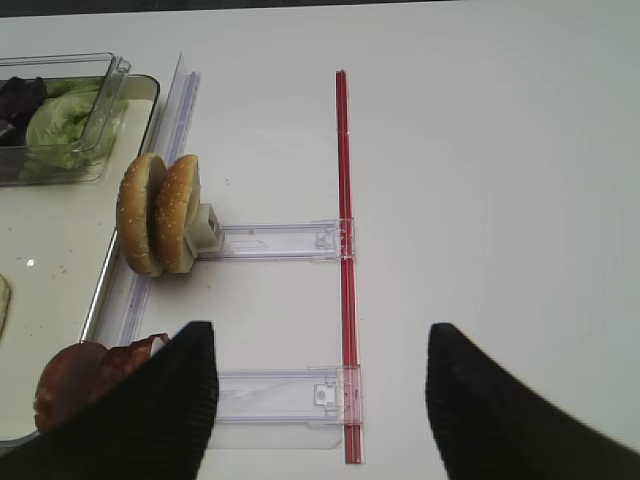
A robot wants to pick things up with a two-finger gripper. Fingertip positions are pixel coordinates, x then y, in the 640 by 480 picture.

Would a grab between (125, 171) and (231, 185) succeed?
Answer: Yes

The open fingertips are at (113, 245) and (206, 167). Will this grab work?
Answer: Yes

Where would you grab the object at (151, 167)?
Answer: [[106, 205], [223, 211]]

